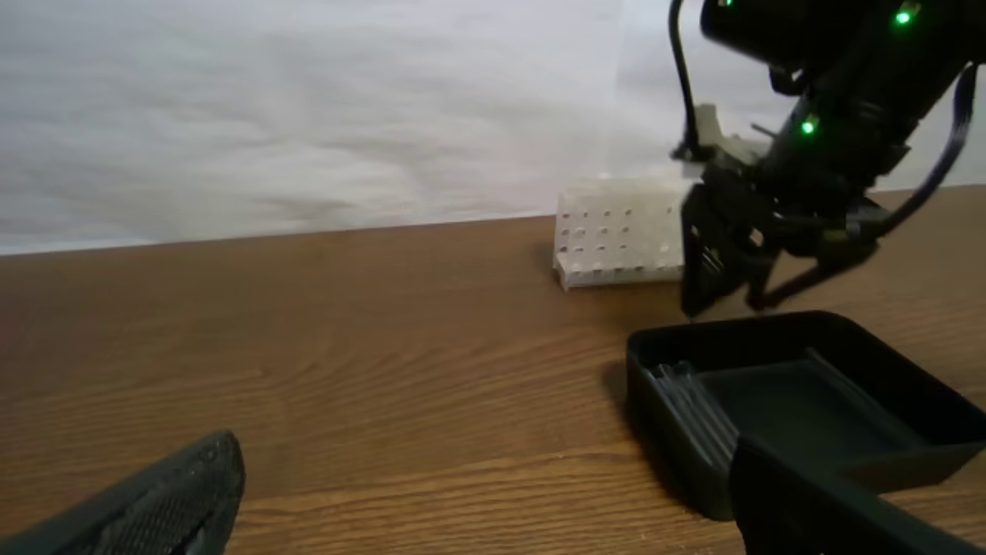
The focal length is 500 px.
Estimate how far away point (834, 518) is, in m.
0.07
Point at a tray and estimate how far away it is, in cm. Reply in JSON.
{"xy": [863, 347], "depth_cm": 35.9}
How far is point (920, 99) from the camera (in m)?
0.24
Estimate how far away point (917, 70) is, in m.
0.23
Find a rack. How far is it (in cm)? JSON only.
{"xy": [618, 232], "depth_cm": 48.1}
